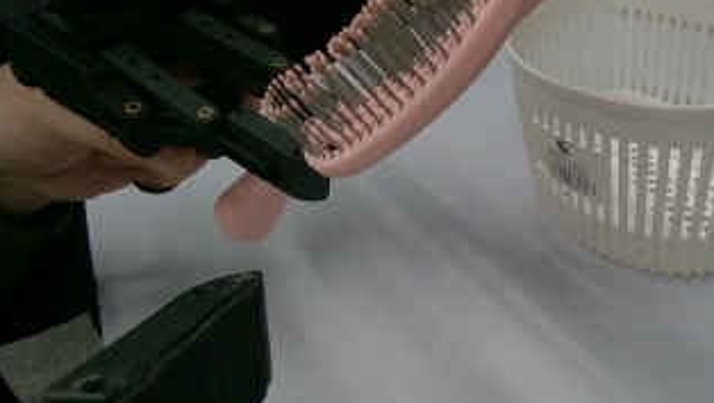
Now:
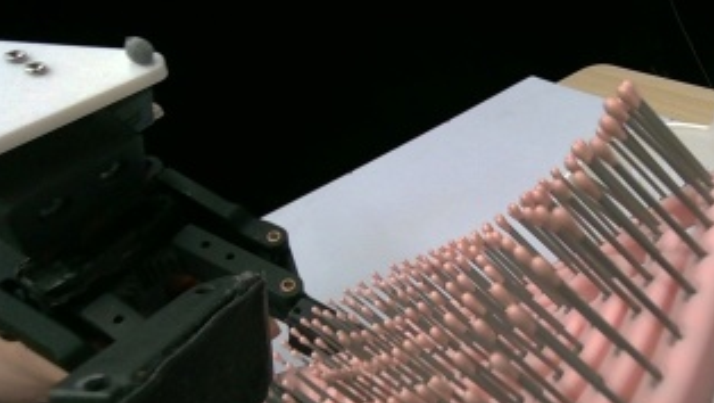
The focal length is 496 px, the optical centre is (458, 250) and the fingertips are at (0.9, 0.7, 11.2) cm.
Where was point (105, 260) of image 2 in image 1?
[121, 15]
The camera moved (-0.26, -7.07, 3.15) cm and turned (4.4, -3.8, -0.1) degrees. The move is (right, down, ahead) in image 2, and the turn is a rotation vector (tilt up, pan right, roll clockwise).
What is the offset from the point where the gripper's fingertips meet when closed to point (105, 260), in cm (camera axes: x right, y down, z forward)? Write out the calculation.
In image 1: (121, 15)
Lens distortion: small
With the camera's turn undone = (121, 15) rotated by (-4.4, 3.8, 0.1) degrees = (177, 68)
Parallax in y = 68 − 260 = -192 px
Pixels from centre = 68 − 250 = -182 px
Depth = (focal length × move down − pixels from centre × move ahead) / parallax = (496 × (-7.07) − (-182) × 3.15) / (-192) = (-3506.72 − (-573.3)) / (-192) = -2933.42 / (-192) = 15.3 cm
Right of the camera = (x − centre x) × depth / focal length = (105 − 458) × 15.3 / 496 = -10.9 cm
Down from the camera = (y − centre y) × depth / focal length = (260 − 250) × 15.3 / 496 = 0.3 cm
Offset = (right, down, depth) − fingertips = (-10.9, 0.3, 15.3) − (0.9, 0.7, 11.2) = (-11.8, -0.4, 4.1) cm
Would closing now pinch that exact spot? no
